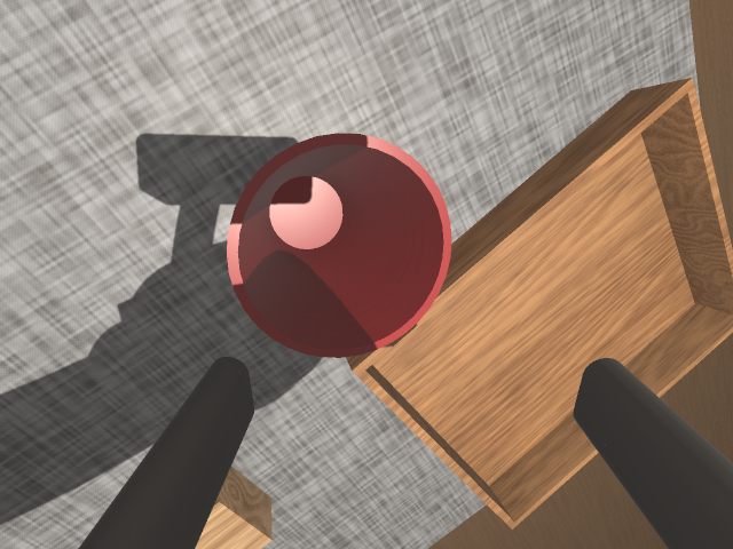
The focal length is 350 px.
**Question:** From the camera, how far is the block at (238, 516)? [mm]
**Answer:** 220

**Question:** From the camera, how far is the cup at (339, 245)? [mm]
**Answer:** 202

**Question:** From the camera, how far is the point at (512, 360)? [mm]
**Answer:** 289

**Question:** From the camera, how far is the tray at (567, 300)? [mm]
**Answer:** 287

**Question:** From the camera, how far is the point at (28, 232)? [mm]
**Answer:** 175

